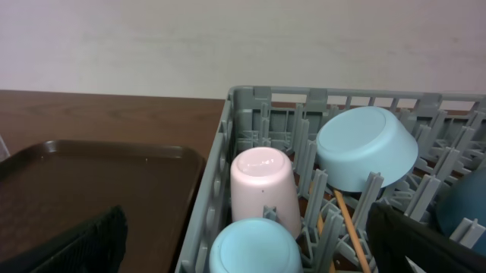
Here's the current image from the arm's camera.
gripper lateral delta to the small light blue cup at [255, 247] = 0.9 centimeters right.
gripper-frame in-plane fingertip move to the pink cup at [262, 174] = 1.8 centimeters right, 4.9 centimeters down.
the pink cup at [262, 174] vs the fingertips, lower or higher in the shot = Higher.
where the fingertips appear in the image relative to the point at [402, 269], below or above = Above.
